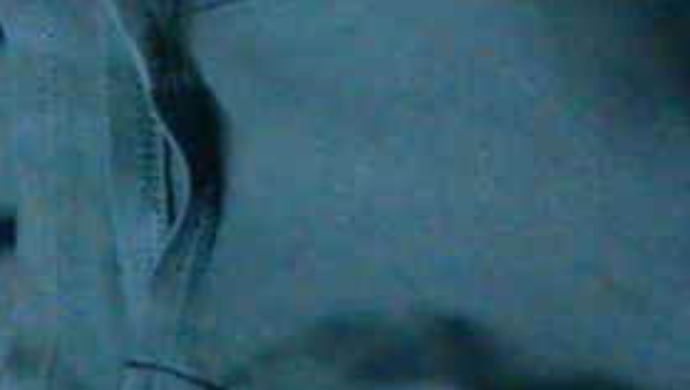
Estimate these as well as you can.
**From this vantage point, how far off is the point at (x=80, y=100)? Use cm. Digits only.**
19.5

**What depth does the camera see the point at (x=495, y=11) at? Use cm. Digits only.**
15.5

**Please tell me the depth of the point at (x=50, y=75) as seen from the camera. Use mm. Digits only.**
195

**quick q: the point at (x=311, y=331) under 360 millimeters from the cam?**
yes

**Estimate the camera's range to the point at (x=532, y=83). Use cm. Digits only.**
15.5

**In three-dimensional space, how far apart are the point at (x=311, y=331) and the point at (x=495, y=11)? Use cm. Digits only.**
8.2

